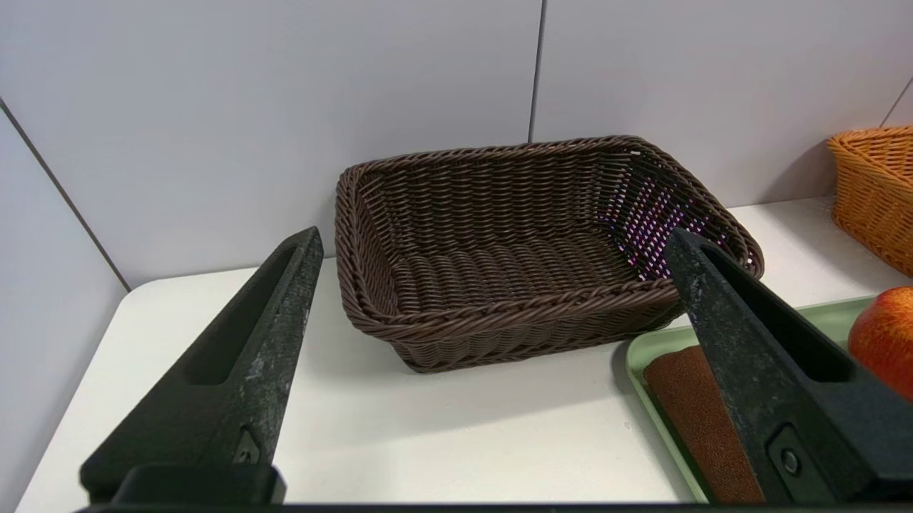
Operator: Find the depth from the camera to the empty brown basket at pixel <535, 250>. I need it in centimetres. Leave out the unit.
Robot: 46.6
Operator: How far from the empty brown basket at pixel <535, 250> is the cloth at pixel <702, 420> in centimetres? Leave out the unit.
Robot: 22.1
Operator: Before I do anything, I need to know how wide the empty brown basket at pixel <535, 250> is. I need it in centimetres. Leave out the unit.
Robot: 19.0
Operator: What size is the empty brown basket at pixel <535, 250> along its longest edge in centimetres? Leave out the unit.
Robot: 29.8
